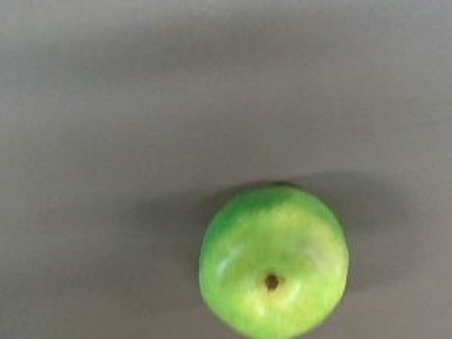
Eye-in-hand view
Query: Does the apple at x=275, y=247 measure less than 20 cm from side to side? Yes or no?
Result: yes
